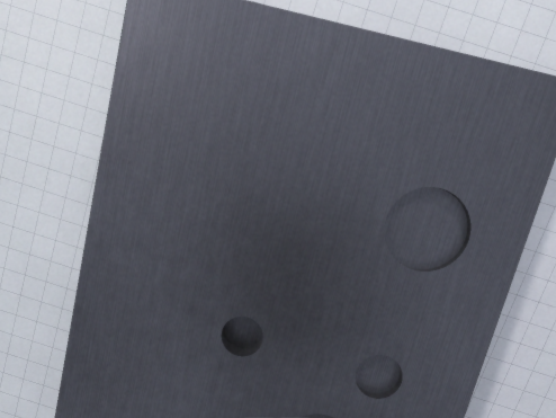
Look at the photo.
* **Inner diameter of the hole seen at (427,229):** 1.3 inches
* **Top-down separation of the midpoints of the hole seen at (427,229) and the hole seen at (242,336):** 3.4 inches
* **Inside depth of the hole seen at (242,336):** 0.4 inches
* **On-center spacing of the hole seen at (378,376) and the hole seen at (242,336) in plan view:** 2.3 inches
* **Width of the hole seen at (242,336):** 0.7 inches
